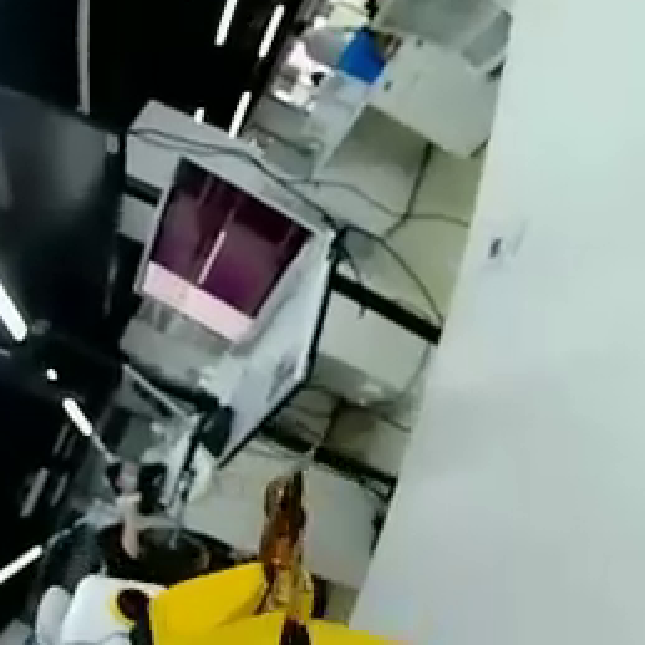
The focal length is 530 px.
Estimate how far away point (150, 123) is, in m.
4.474
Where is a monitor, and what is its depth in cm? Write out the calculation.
Location: (225, 245)
Edges: (157, 220), (278, 286)
Span in the image = sqrt((278 - 157)^2 + (286 - 220)^2) = 138 px
True span: about 21.5 cm
Depth = focal length * true span / span in the image = 530 * 21.5 / 138 = 82.6 cm
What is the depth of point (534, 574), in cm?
28.0
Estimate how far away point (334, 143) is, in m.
3.189
